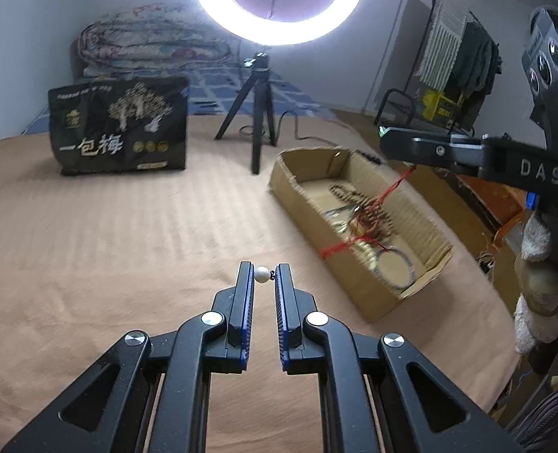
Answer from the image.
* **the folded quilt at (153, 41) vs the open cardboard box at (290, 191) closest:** open cardboard box
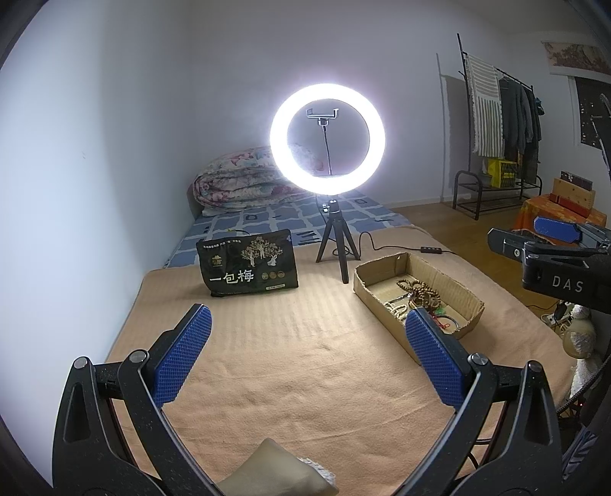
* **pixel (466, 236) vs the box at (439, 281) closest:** box at (439, 281)
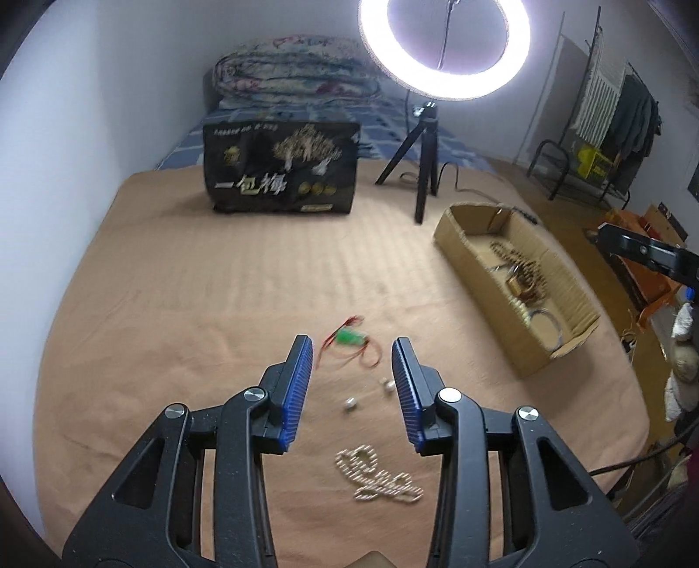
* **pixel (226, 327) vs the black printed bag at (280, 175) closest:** pixel (226, 327)
